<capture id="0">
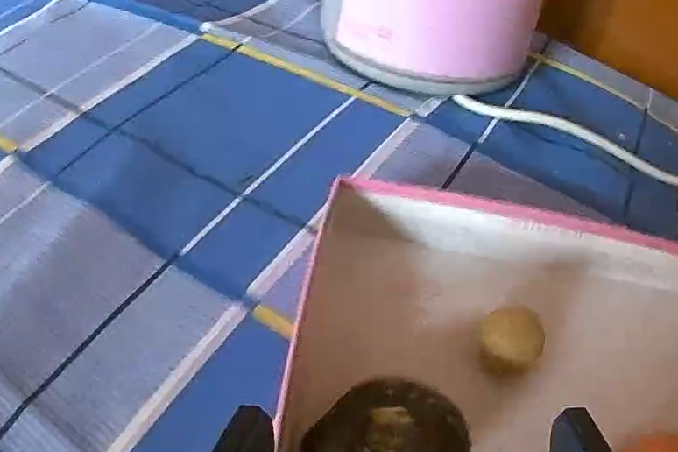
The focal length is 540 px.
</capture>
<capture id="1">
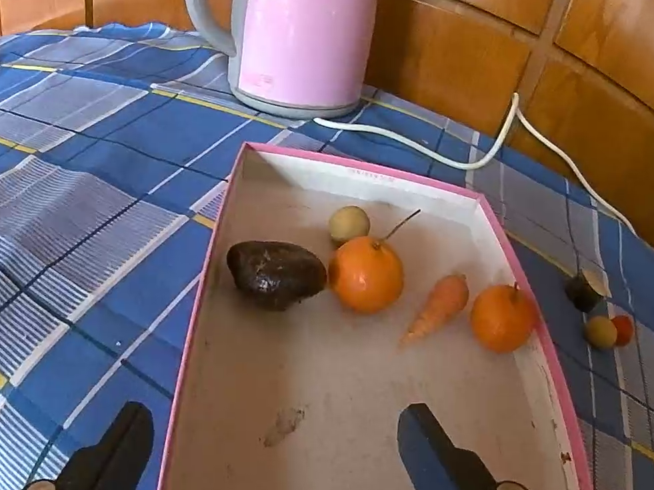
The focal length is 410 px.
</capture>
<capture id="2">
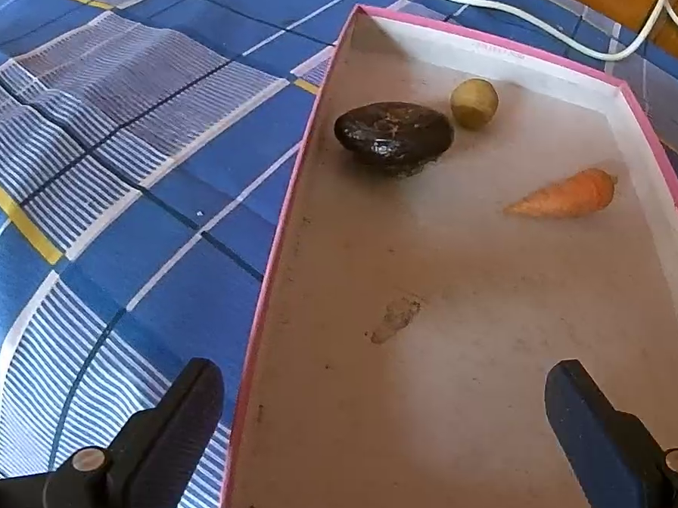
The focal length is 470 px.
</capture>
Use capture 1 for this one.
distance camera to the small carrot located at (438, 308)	21.7cm
